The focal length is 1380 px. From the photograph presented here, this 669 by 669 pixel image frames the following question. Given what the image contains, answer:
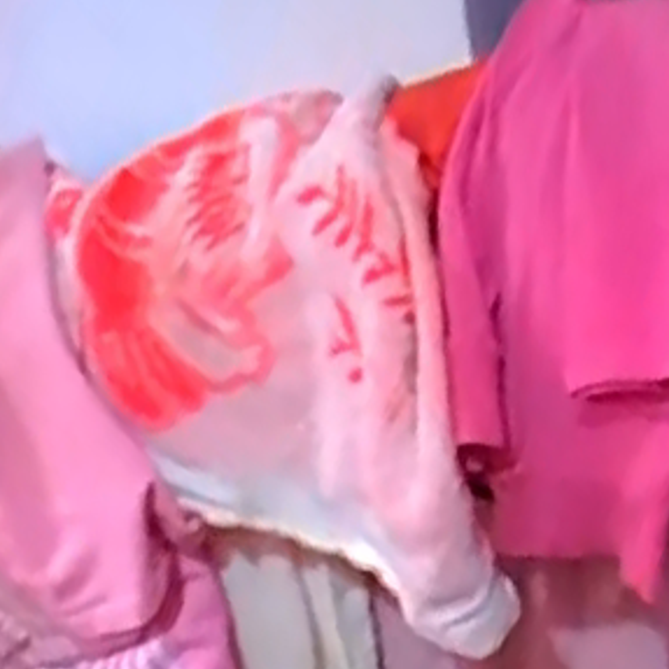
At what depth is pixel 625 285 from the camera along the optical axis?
0.561 meters

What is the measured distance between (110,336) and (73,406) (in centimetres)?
4.5

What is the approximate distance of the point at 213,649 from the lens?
833 mm

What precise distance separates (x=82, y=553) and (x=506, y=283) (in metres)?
0.322

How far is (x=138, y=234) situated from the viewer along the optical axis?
76.3 centimetres

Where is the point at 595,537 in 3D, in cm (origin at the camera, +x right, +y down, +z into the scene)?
(12.2, 9.5, 63.5)

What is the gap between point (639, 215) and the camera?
0.552m

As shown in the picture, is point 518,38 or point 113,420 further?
point 113,420

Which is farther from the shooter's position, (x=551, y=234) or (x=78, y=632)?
(x=78, y=632)

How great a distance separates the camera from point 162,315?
0.756 metres

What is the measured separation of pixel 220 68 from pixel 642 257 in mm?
714

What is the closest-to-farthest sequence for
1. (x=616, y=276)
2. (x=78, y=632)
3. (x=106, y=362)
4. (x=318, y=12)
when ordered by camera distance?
(x=616, y=276)
(x=106, y=362)
(x=78, y=632)
(x=318, y=12)

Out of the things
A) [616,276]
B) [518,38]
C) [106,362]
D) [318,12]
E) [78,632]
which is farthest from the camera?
[318,12]

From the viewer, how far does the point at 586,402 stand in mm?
585

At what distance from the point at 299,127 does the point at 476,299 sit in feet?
0.621

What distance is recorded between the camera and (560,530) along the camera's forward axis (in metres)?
0.644

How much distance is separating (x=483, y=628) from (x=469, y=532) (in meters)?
0.055

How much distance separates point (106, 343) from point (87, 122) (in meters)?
0.578

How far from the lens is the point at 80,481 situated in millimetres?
779

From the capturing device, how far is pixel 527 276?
60.3 centimetres

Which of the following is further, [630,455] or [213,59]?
[213,59]

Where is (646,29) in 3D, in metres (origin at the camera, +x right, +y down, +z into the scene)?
(0.135, -0.132, 0.596)

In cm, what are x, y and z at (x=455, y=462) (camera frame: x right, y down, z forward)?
(5.4, 5.7, 60.7)
